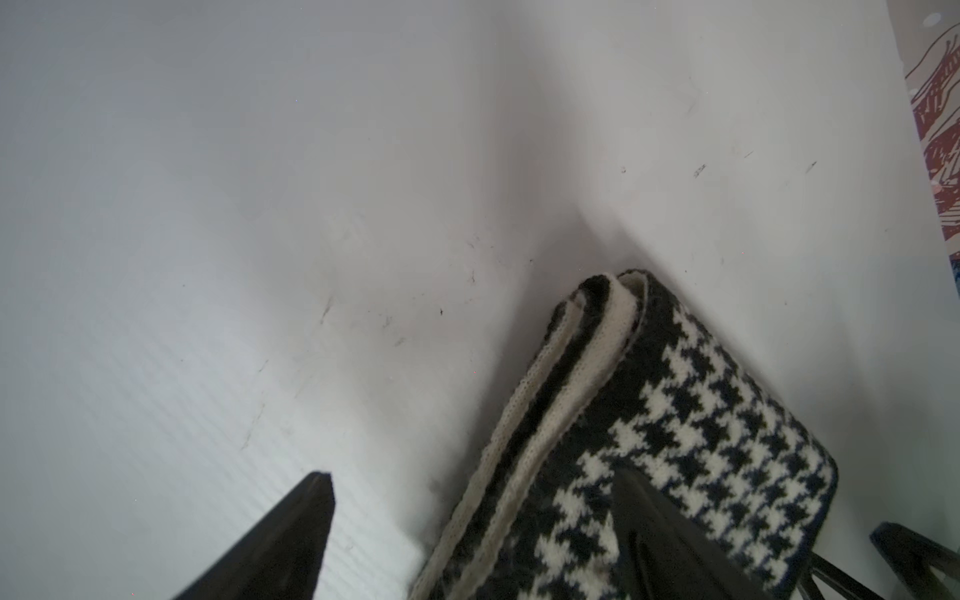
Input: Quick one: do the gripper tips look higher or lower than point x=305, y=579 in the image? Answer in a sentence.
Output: In the image, the gripper tips appear higher than point x=305, y=579.
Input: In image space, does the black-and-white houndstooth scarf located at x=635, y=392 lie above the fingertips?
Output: Yes.
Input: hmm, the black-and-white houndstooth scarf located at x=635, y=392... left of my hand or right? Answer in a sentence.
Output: To bring the tool in line with the black-and-white houndstooth scarf located at x=635, y=392, nudge it right.
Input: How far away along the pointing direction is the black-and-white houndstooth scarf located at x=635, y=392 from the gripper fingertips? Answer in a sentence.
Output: Along the gripper's pointing direction, the black-and-white houndstooth scarf located at x=635, y=392 lies ahead of the fingertips by 4.7 centimeters.
